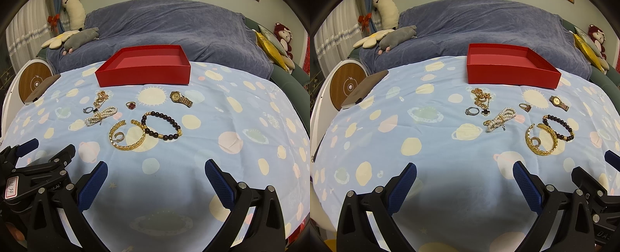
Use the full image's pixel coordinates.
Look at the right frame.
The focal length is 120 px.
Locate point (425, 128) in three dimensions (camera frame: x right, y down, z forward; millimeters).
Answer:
(-64, -3, 186)

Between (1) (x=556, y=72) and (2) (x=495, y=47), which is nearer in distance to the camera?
(1) (x=556, y=72)

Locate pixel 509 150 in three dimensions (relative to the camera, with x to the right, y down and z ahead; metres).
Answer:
(0.059, 0.028, 0.154)

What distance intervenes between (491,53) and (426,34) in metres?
0.987

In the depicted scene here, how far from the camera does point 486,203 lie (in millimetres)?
115

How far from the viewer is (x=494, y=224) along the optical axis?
0.323ft

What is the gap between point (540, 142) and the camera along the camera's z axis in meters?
0.157

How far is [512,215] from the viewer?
10.3 cm

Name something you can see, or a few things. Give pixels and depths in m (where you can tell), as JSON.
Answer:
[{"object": "gold chain necklace", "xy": [481, 97]}, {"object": "red stone", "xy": [525, 107], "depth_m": 0.201}, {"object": "silver ring", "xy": [472, 110]}, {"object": "blue patterned cloth", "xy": [426, 139], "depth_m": 0.172}, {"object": "gold watch", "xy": [558, 102], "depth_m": 0.204}, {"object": "gold bangle", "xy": [541, 140]}]

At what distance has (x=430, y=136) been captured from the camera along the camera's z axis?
0.175 m

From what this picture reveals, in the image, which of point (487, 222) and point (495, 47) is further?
point (495, 47)

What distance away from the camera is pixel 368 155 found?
15.6cm

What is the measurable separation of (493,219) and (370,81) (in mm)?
544

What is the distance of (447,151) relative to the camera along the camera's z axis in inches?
6.30

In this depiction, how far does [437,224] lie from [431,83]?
0.282 meters

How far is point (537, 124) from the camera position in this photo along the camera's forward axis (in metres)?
0.179

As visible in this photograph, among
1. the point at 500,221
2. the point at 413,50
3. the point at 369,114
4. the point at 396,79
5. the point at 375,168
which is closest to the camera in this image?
the point at 500,221

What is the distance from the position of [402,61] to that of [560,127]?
103.7cm
